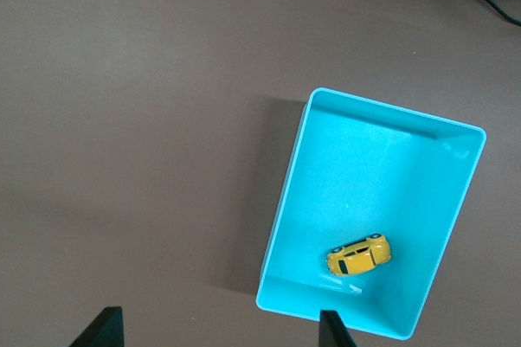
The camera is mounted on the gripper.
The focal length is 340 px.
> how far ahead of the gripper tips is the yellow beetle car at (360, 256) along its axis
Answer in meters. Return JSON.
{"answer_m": 0.370}
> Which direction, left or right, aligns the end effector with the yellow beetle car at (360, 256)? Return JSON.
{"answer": "right"}
